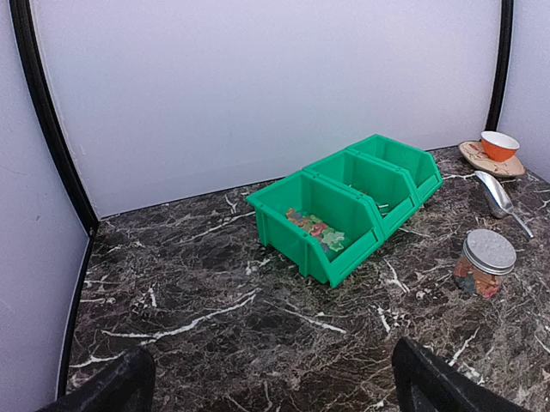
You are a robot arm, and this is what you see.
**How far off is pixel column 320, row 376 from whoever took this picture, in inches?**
Close to 11.3in.

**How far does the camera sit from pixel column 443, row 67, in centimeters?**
I'd say 62.8cm.

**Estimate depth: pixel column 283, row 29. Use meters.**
Pixel column 283, row 29 sits about 0.502m away.

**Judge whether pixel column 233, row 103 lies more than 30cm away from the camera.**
Yes

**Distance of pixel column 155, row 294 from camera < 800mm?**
Yes

